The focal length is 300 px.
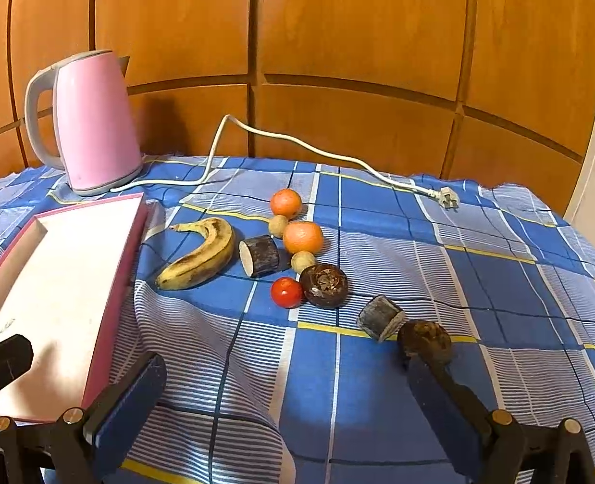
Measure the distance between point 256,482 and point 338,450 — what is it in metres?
0.057

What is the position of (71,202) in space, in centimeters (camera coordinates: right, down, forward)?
(-37.8, -7.5, 39.0)

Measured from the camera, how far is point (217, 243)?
27.7cm

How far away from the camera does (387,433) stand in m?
0.154

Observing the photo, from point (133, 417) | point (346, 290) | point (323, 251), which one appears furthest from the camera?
point (323, 251)

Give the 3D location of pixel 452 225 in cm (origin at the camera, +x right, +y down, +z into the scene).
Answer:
(22.7, -2.8, 39.1)

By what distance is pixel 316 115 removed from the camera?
1.673 ft

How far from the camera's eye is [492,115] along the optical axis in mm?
451

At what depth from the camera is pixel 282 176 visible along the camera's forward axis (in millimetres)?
474

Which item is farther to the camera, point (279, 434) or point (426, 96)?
point (426, 96)

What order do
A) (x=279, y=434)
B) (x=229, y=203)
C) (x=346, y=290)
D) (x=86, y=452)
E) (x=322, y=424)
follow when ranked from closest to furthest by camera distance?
(x=86, y=452)
(x=279, y=434)
(x=322, y=424)
(x=346, y=290)
(x=229, y=203)

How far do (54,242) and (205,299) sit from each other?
9.77 inches

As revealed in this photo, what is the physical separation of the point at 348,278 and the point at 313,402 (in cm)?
13.8

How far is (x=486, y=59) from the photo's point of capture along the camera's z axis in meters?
0.391

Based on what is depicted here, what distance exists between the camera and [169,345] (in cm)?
17.4

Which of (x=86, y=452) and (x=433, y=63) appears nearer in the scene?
(x=86, y=452)

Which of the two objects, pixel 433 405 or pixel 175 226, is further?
pixel 175 226

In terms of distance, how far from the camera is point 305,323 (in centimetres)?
23.4

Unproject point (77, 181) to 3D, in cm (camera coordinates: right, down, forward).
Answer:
(-36.6, -11.0, 39.0)

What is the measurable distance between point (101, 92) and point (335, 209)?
404 millimetres

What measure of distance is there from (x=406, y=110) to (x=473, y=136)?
14.7 centimetres

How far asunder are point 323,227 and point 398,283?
11.8cm

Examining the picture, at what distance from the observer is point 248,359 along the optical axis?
19.9cm
